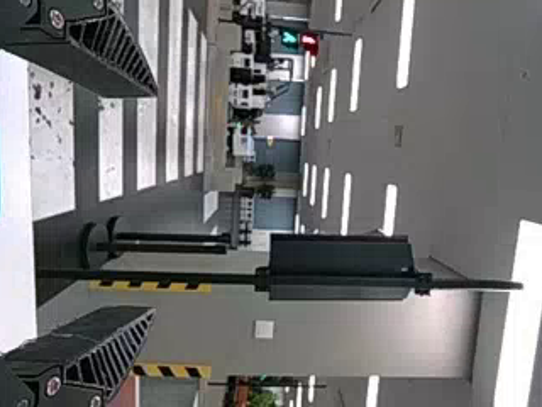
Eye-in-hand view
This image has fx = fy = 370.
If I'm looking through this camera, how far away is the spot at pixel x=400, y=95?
4.108 metres

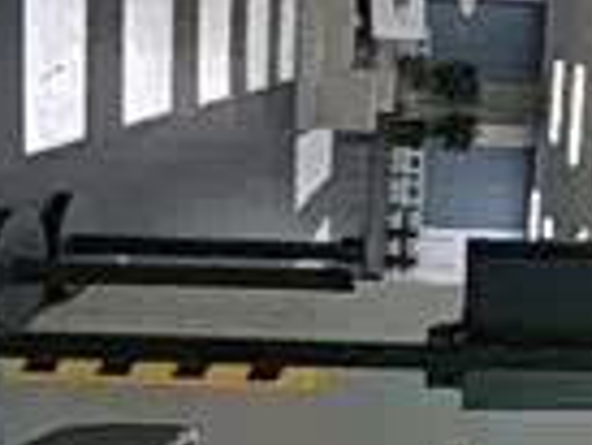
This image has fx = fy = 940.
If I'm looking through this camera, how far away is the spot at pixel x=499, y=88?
10.301 metres

